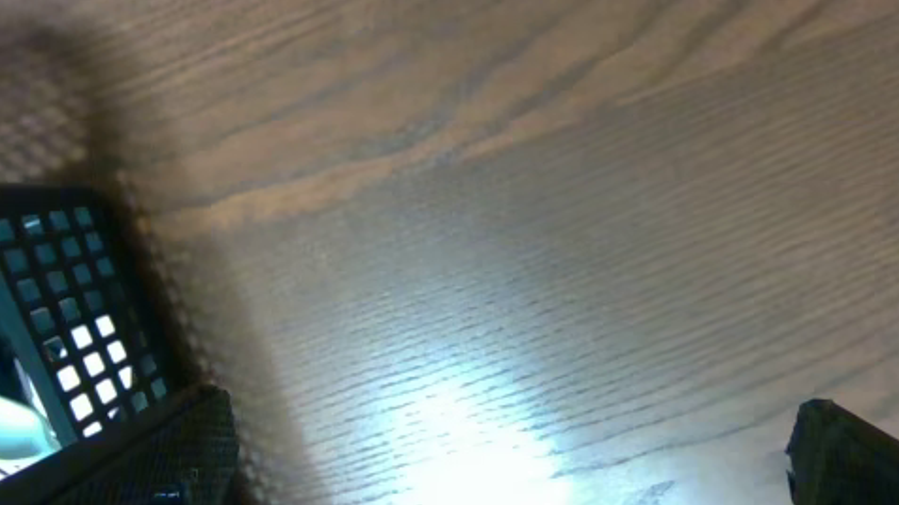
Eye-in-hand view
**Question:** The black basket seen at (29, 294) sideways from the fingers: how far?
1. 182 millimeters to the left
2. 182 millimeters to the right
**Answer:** 1. 182 millimeters to the left

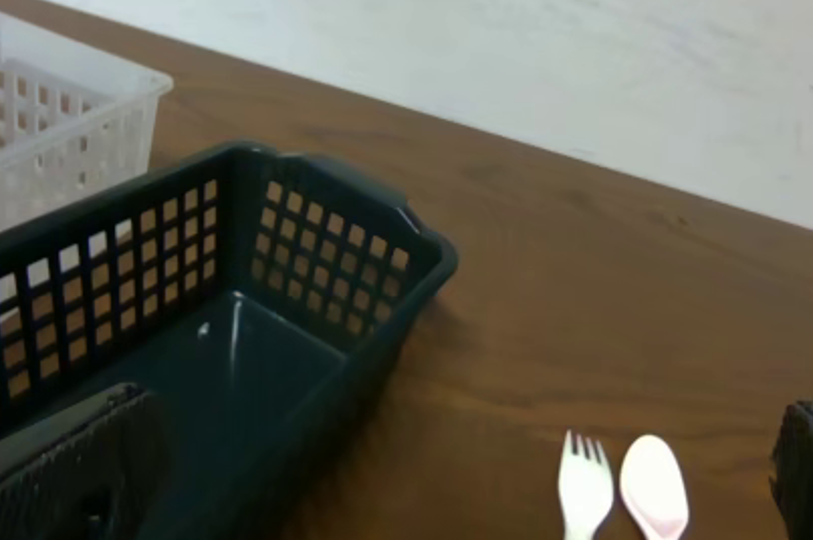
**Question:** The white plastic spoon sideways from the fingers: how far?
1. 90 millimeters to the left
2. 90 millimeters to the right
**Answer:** 2. 90 millimeters to the right

